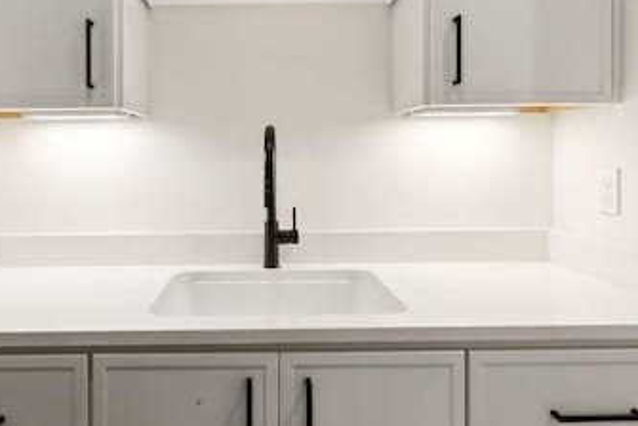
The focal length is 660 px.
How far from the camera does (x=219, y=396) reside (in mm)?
1309

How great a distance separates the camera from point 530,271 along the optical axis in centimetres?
196

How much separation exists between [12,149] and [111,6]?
0.64 metres

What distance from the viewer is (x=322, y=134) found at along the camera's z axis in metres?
2.02

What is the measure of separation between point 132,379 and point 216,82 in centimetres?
99

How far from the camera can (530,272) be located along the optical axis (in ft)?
6.32

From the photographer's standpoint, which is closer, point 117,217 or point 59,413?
point 59,413

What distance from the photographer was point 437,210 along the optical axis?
81.6 inches

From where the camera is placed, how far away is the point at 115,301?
1.51m

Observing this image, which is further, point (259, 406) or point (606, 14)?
point (606, 14)

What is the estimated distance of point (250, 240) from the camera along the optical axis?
6.55 feet

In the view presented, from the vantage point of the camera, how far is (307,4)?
77.1 inches

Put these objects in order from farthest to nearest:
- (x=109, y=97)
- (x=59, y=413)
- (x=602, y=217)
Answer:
(x=602, y=217), (x=109, y=97), (x=59, y=413)

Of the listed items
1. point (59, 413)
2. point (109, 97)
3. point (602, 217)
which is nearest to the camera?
point (59, 413)

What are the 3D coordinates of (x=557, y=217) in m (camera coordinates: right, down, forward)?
(0.71, 0.01, 2.09)

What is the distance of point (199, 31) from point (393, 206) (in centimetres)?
79

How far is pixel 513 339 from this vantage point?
4.47ft

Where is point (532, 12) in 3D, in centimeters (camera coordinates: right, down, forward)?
(51, -49, 163)

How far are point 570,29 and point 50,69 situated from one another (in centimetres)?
127

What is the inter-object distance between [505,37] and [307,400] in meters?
0.97

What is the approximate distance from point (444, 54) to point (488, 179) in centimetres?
57

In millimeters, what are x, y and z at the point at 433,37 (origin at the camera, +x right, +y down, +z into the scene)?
(276, -432, 1620)
